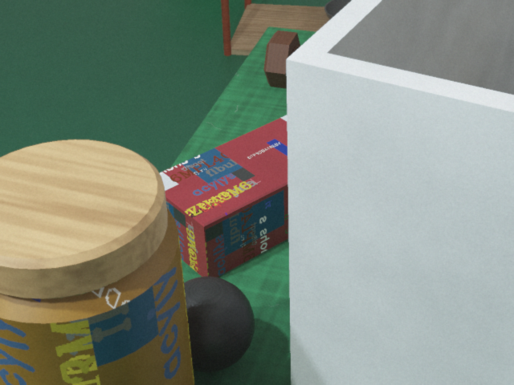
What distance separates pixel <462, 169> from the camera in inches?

9.5 inches

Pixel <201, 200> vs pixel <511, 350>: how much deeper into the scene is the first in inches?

6.3 inches

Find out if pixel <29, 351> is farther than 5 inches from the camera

Yes

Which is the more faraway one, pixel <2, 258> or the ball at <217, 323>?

The ball at <217, 323>

